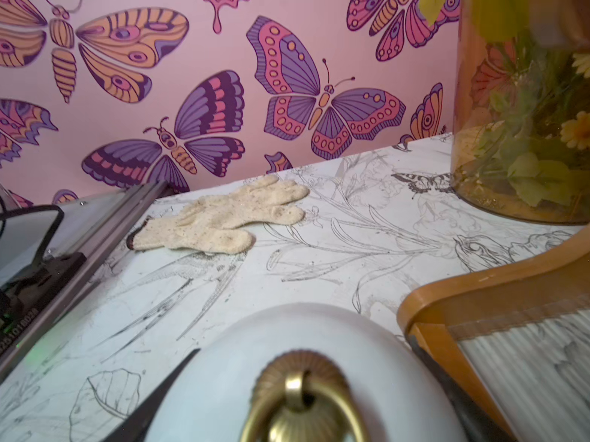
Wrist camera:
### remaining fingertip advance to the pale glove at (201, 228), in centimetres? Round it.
20 cm.

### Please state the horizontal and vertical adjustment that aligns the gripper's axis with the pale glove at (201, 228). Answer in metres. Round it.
Left 0.12 m, then down 0.05 m.

